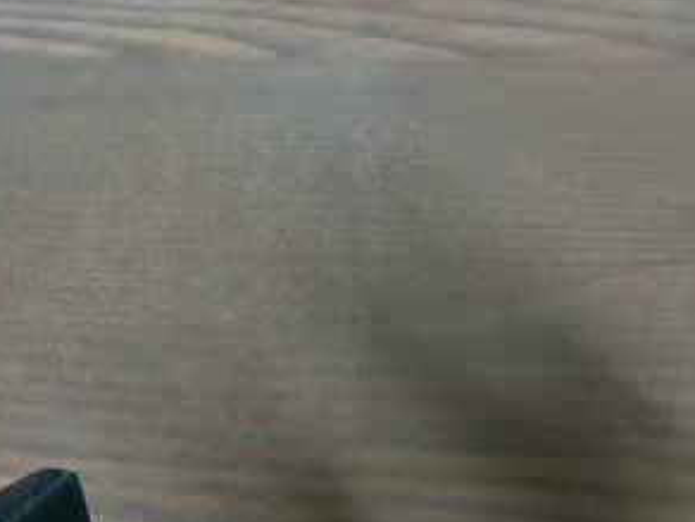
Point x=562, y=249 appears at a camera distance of 24.1 cm.
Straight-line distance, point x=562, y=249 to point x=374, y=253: 6.0 cm.
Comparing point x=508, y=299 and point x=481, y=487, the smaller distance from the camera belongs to point x=481, y=487.
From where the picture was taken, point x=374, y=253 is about 24.5 cm away.
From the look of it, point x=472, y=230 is 24.7 cm from the camera.
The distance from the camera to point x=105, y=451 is 21.3 cm.
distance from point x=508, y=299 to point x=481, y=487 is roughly 5.9 cm
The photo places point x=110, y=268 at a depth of 24.6 cm.
